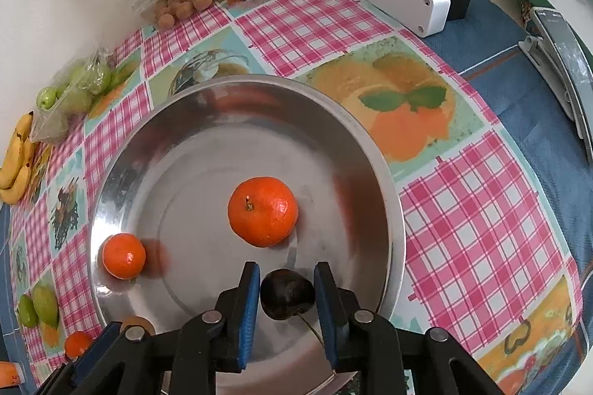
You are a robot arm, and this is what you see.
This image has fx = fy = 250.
Could you tell me whether the tangerine at pixel (x=264, y=210) would fit into a gap 80 millimeters wide? Yes or no? yes
Tell me which of the dark fruit at pixel (x=286, y=294) and the metal plate is more distant from the lens. the metal plate
Give the depth of the tangerine at pixel (x=264, y=210) relative to the camera. No need to be exact. 133 millimeters
